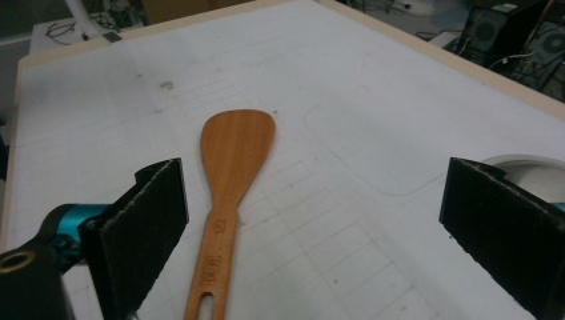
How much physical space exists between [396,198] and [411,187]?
0.76 inches

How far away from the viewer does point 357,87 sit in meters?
0.360

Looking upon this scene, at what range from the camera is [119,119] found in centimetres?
33.0

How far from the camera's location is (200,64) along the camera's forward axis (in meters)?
0.412

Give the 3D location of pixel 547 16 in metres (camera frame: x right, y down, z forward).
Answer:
(1.128, -0.608, 1.231)

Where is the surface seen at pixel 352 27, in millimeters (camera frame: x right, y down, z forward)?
(118, -222, 485)

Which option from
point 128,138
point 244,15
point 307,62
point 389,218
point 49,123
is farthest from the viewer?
point 244,15

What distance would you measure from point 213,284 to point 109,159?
179mm

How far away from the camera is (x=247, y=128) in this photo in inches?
11.96

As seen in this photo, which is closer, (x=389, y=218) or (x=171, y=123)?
(x=389, y=218)

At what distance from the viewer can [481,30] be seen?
1.317m

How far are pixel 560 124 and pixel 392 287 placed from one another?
0.270 meters

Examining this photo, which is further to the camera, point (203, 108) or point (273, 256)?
point (203, 108)

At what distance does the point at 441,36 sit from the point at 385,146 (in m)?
1.633

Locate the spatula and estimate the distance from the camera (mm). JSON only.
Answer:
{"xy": [233, 174], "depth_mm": 262}

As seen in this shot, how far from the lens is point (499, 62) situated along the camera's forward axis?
4.388 ft

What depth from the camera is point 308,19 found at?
515mm

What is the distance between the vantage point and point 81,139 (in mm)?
309
